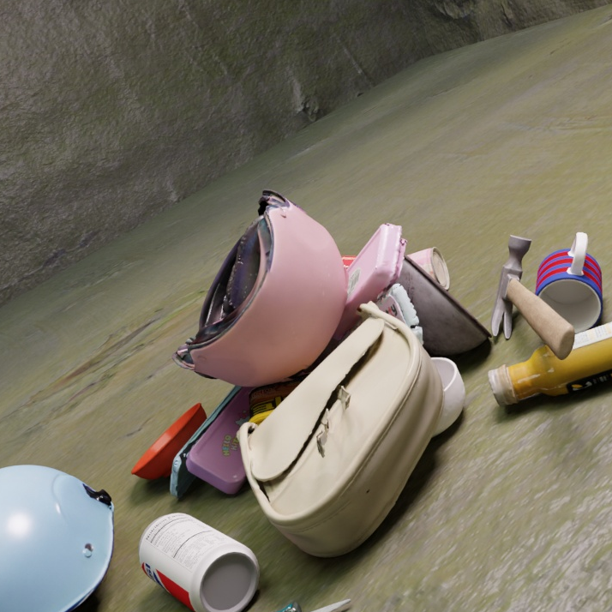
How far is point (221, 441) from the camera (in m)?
0.950
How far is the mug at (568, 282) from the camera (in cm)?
89.3
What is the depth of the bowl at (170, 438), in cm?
101.2
